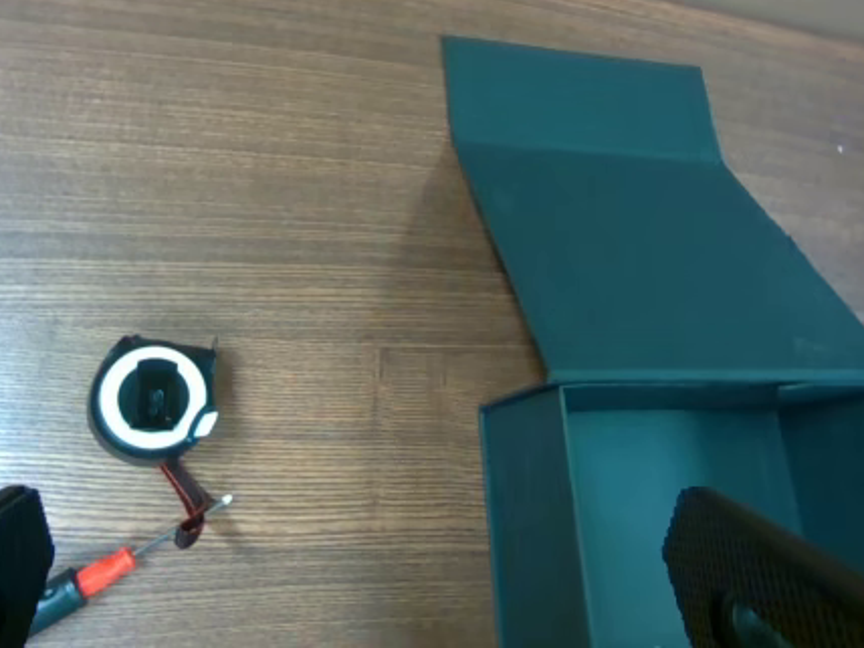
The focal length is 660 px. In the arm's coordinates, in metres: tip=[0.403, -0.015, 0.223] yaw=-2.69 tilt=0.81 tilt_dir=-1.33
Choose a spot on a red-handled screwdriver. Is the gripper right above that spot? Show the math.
Red-handled screwdriver: pixel (67, 590)
Going straight down, the gripper lands at: (252, 512)
Gap right in the picture ≈ -0.076 m
Gap up in the picture ≈ -0.032 m
Picture right, in the arm's axes = (cos(yaw), sin(yaw)) = (cos(-2.69), sin(-2.69)) = (-0.900, -0.436)
Picture up, in the arm's axes = (-sin(yaw), cos(yaw)) = (0.436, -0.900)
Move = gap right * picture right + gap up * picture up = -0.076 * (-0.900, -0.436) + (-0.032) * (0.436, -0.900) = (0.054, 0.062) m
Goal = tip + move = (0.403, -0.015) + (0.054, 0.062) = (0.457, 0.047) m
Distance to move = sqrt(0.054^2 + 0.062^2) = 0.082 m
Lined up (within 0.02 m)? 0.082 >= 0.02, so no
